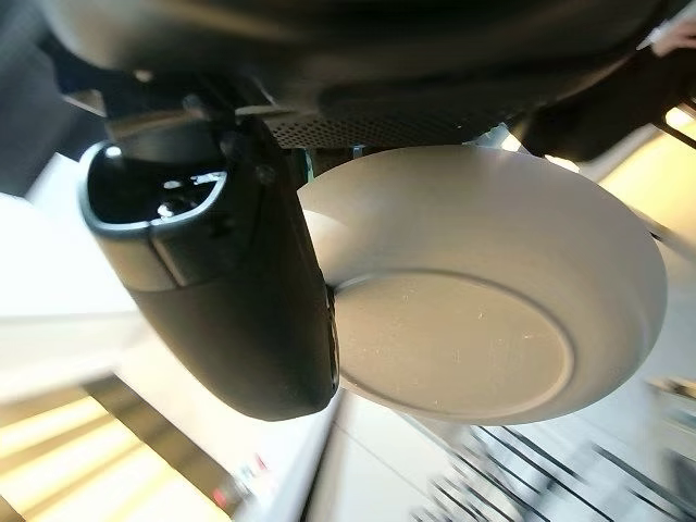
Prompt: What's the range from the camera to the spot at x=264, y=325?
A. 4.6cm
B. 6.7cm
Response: B. 6.7cm

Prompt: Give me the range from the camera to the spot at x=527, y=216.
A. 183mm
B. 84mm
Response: B. 84mm

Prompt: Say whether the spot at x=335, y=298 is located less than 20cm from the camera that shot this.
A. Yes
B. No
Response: A. Yes

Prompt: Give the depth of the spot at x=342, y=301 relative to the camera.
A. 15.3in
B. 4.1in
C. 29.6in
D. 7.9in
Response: B. 4.1in

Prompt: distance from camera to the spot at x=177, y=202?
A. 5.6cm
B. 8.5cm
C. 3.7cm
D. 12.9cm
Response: A. 5.6cm

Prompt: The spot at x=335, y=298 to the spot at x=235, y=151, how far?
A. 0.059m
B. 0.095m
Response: A. 0.059m

